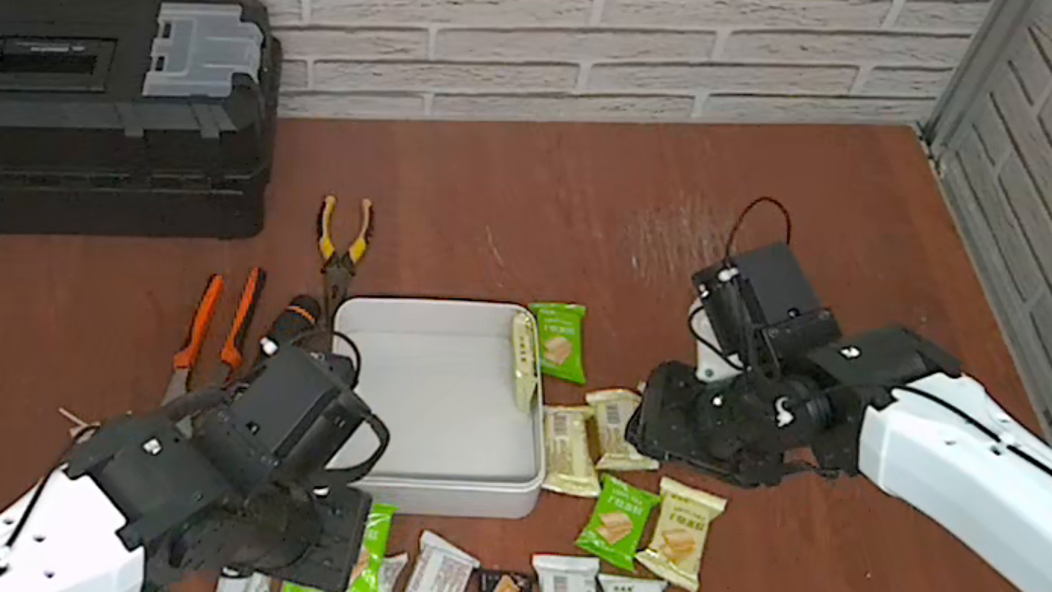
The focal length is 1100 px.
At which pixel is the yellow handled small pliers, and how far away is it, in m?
(336, 276), 1.094 m
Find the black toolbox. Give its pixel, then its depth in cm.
(87, 114), 100.3 cm
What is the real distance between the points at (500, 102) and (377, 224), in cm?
22.8
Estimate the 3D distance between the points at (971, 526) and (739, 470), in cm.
20.2
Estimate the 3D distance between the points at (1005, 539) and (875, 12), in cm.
77.7
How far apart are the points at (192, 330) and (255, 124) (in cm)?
20.4
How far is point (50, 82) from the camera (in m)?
1.016
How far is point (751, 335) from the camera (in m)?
0.674
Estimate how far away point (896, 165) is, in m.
1.210
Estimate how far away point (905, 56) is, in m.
1.205
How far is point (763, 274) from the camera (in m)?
0.681
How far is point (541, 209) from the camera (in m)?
1.160
